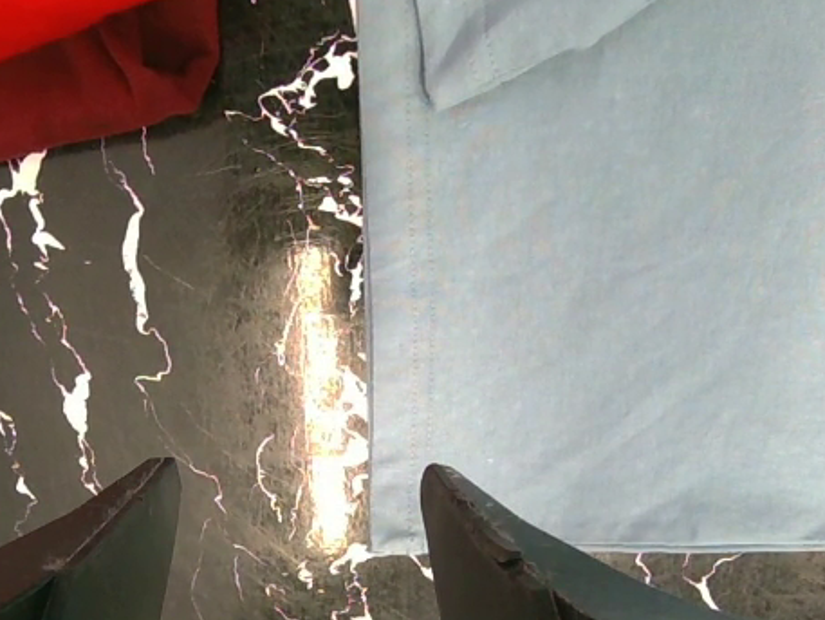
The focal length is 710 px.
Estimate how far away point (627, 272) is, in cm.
25.1
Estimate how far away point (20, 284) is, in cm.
29.2
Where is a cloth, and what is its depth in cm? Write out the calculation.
Location: (623, 253)
Edge pixels: (620, 28), (623, 549)
Size in pixels = √((623 − 620)² + (549 − 28)²) = 521 px
Real size ≈ 19.3 cm
Distance from the camera = focal length × real size ÷ size in pixels = 710 × 19.3 ÷ 521 = 26.3 cm
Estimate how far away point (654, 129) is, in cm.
23.5
